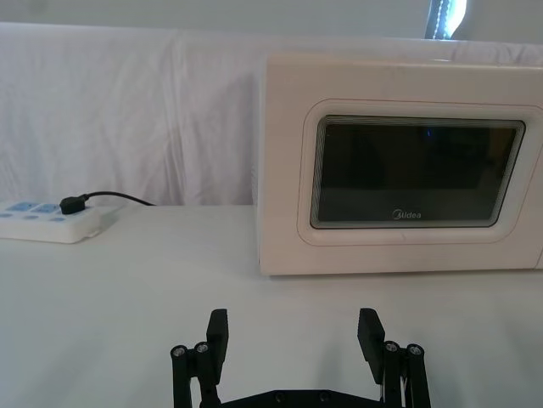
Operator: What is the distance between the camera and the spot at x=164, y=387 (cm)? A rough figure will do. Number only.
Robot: 26
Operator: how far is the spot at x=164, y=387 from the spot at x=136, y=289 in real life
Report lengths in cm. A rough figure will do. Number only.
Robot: 14
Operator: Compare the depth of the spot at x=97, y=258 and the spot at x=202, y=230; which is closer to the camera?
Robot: spot at x=97, y=258
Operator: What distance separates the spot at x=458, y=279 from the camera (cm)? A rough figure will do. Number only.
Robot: 41
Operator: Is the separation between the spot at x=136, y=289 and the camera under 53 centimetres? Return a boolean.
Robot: True
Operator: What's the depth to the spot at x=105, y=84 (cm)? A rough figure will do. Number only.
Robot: 59
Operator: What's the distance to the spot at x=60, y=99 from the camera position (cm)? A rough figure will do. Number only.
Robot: 59
